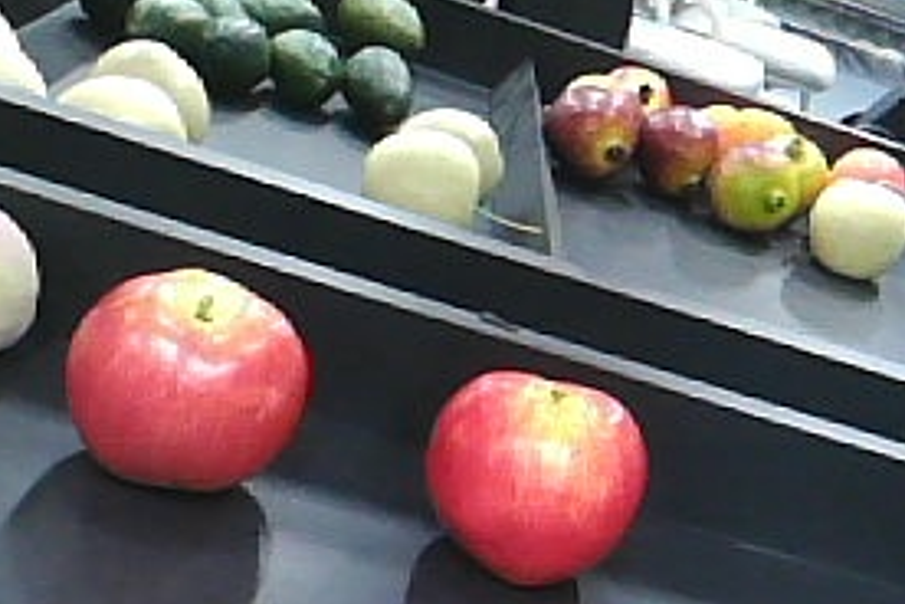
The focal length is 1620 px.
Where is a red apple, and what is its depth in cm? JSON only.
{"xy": [185, 366], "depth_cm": 66.0}
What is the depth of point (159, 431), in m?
0.664
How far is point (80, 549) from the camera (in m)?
0.644
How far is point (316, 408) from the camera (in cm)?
81.7
